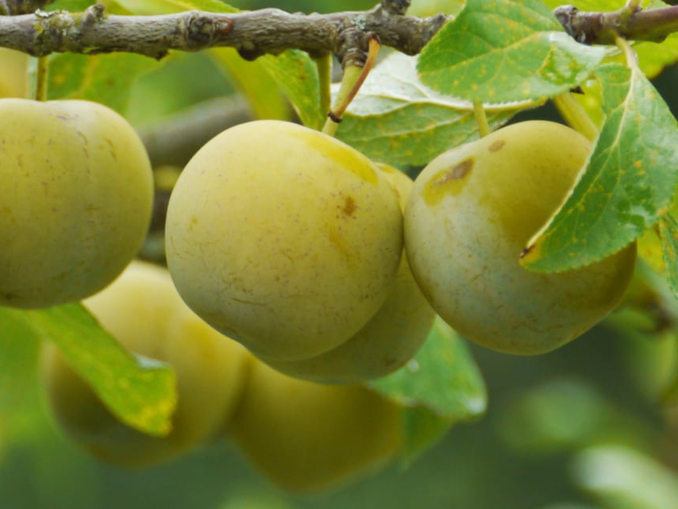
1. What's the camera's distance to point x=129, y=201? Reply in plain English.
Measured from the camera, point x=129, y=201 is 28.8 cm away.
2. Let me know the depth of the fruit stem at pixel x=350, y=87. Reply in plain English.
Along the camera's viewing axis, the fruit stem at pixel x=350, y=87 is 26.7 cm out.
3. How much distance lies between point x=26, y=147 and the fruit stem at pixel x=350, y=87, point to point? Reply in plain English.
A straight line from point x=26, y=147 to the fruit stem at pixel x=350, y=87 would be 5.9 cm long.
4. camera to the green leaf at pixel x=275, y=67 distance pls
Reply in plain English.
From where the picture was taken, the green leaf at pixel x=275, y=67 is about 28.7 cm away.
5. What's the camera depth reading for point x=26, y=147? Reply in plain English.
In this image, the depth of point x=26, y=147 is roughly 27.9 cm.
